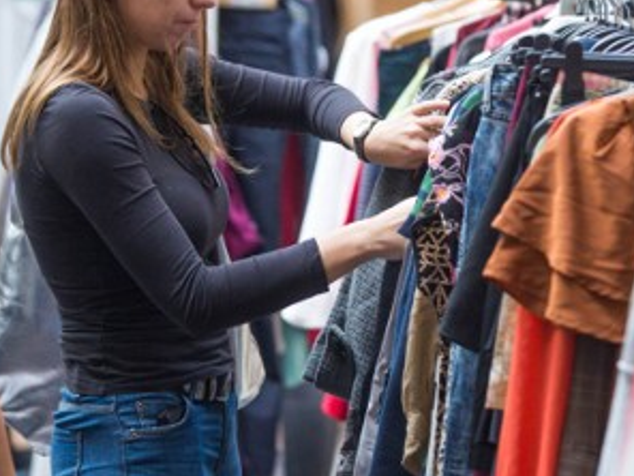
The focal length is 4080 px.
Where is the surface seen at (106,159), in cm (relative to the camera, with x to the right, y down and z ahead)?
(-32, -12, 626)

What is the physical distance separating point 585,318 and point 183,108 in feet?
5.40

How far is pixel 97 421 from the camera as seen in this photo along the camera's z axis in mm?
6593

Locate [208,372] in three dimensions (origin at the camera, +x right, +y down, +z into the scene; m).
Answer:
(-0.18, 0.22, 6.73)

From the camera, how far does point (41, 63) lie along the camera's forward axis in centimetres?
665

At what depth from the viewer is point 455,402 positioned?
601cm

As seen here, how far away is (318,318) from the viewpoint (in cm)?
850

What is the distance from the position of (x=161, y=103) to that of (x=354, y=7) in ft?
18.6

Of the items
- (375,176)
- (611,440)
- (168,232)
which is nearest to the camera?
(611,440)

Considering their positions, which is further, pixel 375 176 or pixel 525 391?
pixel 375 176

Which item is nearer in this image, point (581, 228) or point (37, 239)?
point (581, 228)

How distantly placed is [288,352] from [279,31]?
0.85 meters

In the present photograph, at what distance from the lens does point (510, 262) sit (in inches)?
212

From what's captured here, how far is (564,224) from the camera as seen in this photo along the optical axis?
5.31 meters

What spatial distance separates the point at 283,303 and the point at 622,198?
111 centimetres

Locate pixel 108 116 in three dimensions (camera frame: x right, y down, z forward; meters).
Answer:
(-0.32, -0.19, 6.34)

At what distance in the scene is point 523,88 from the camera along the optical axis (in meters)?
5.95

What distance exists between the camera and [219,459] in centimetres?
685

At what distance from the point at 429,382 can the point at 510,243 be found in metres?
1.10

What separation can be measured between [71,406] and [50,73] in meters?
0.57

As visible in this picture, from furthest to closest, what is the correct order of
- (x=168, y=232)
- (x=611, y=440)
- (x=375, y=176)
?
(x=375, y=176), (x=168, y=232), (x=611, y=440)

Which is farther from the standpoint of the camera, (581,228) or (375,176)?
(375,176)

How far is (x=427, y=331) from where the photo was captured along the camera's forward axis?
6.48 m
